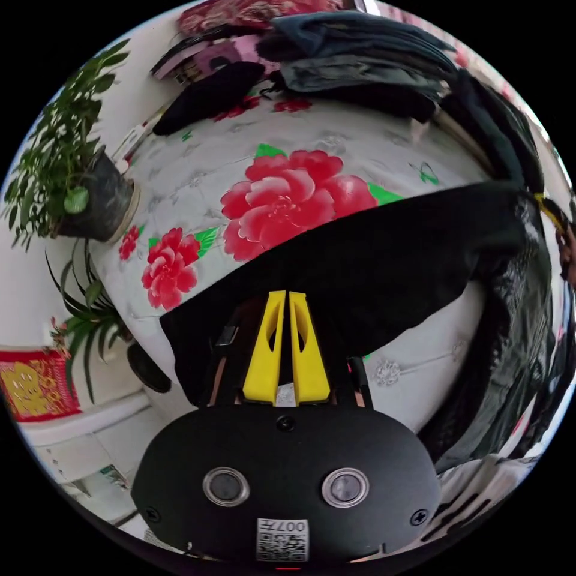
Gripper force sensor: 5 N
Question: Distance of the spot at x=414, y=368 from camera < 63 mm? (yes/no)
Answer: No

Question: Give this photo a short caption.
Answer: Gripper over clothes on a floral cover

Question: the point at x=384, y=264 vs the floral bedspread at x=198, y=180, which is further away
Answer: floral bedspread

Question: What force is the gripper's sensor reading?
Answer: The gripper's force sensor reads 5 N.

Question: Can you tell how far the smaller red flower at x=171, y=267 is from the camera, in mm?
Answer: 212

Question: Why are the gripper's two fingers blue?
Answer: The gripper's two fingers are yellow, not blue.

Question: Looking at this photo, what's the depth of the spot at x=355, y=296, in mm?
Answer: 171

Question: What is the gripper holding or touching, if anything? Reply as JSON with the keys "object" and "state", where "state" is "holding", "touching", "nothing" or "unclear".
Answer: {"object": "black fabric", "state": "unclear"}

